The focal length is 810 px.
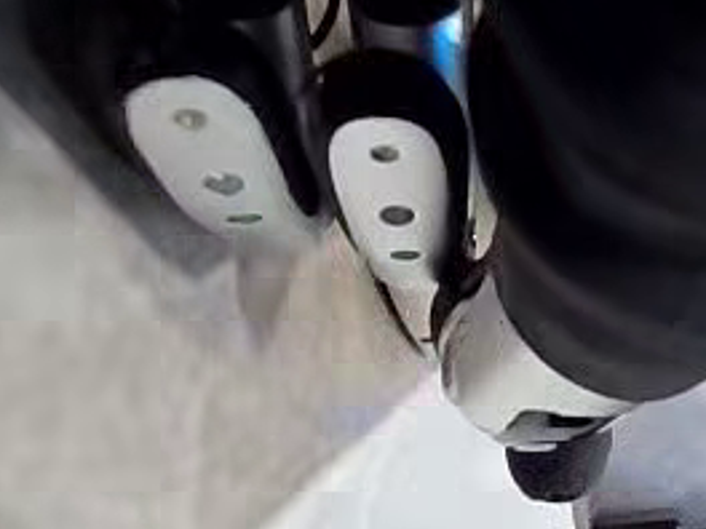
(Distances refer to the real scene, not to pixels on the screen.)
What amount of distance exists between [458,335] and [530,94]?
53 millimetres

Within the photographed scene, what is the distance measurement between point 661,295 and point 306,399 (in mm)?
111

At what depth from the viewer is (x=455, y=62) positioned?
106mm

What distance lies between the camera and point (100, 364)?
122mm

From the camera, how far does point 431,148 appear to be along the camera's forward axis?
95mm

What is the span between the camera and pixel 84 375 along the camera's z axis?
11.9cm

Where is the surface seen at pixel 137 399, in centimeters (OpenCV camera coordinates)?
(-3.1, 2.0, 12.8)

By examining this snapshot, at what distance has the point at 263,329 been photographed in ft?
0.52

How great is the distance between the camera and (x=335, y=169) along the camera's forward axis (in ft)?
0.33

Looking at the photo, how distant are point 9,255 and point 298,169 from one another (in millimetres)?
36

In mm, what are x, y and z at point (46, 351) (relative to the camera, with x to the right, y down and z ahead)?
(-38, 11, 112)

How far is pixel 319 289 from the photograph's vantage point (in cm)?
15.9

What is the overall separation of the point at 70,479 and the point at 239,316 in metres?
0.04

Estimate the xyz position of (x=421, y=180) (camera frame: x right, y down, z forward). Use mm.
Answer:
(9, -10, 100)

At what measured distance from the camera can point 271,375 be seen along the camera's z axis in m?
0.16

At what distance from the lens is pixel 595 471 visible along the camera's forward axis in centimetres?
12.6
